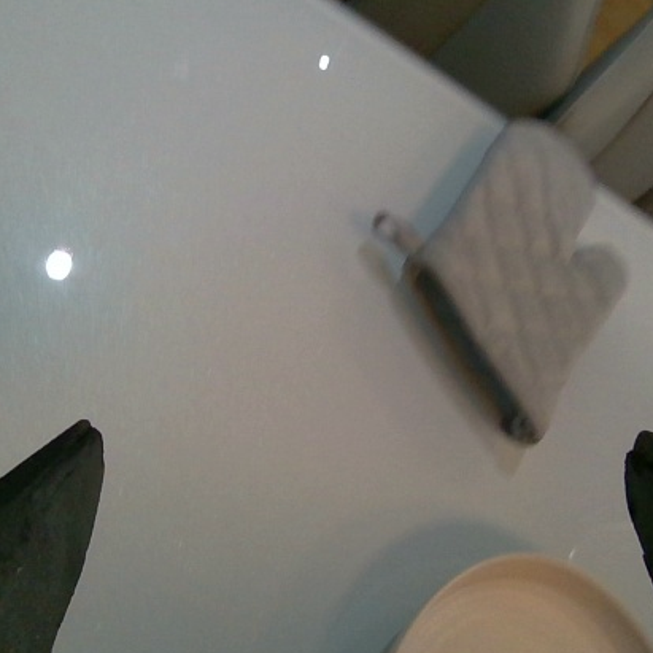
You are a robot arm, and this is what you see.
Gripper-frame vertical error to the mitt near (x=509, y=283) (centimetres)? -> down: 12.5 centimetres
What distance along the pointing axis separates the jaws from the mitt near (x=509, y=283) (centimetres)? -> about 30.0 centimetres
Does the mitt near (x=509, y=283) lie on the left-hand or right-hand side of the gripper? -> right
